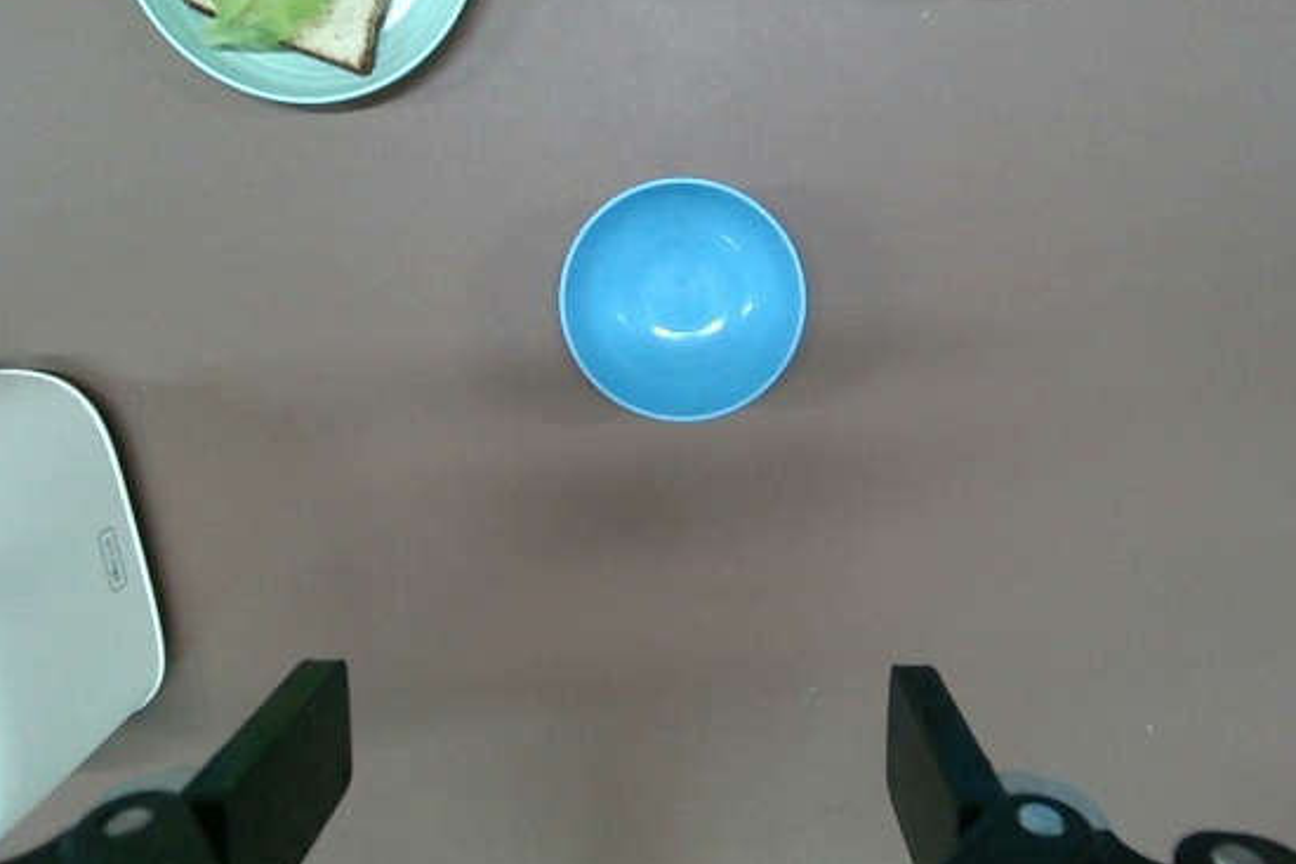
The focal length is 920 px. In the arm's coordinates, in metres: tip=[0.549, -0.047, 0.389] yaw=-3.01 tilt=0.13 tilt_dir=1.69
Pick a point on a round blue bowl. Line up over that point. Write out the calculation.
Round blue bowl: pixel (684, 297)
Where the gripper would land: (664, 306)
Error right in the picture ≈ 0.012 m
Error up in the picture ≈ 0.005 m
Picture right, in the arm's axes = (cos(yaw), sin(yaw)) = (cos(-3.01), sin(-3.01)) = (-0.991, -0.131)
Picture up, in the arm's axes = (-sin(yaw), cos(yaw)) = (0.131, -0.991)
Move = error right × picture right + error up × picture up = 0.012 × (-0.991, -0.131) + 0.005 × (0.131, -0.991) = (-0.011, -0.007) m
New position = tip + move = (0.549, -0.047) + (-0.011, -0.007) = (0.538, -0.054) m
Length of the move = √((-0.011)² + (-0.007)²) = 0.013 m
Lined up before moving (within 0.02 m)? 0.013 < 0.02, so yes
